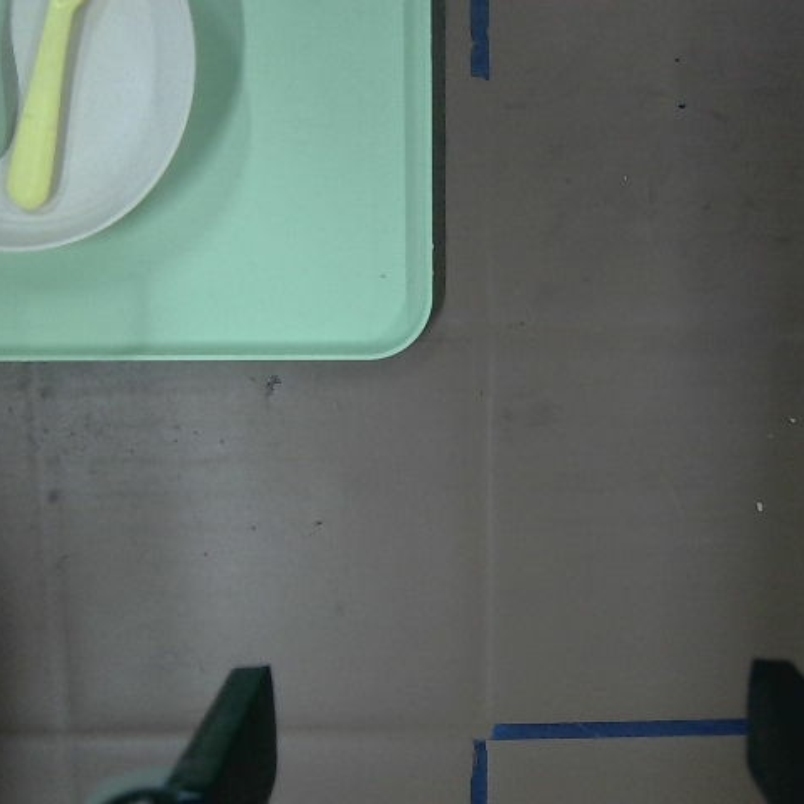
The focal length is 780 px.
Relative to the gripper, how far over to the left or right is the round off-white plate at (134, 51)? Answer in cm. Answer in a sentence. The left-right offset of the round off-white plate at (134, 51) with respect to the end effector is 17.7cm to the left.
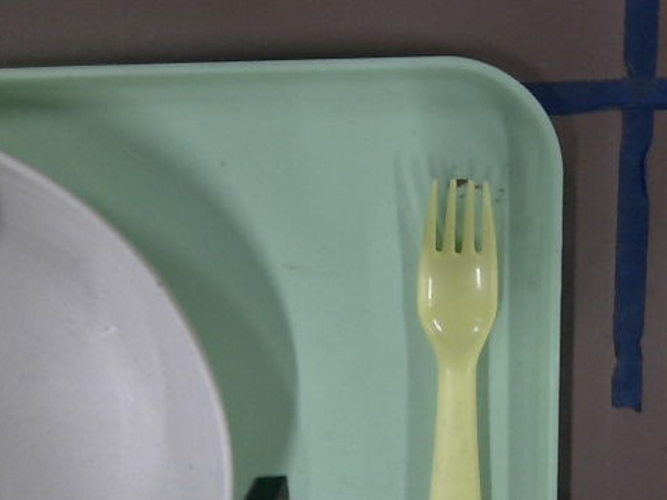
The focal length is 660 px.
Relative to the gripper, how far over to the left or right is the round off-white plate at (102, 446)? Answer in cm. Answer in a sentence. The left-right offset of the round off-white plate at (102, 446) with respect to the end effector is 12.1cm to the left.
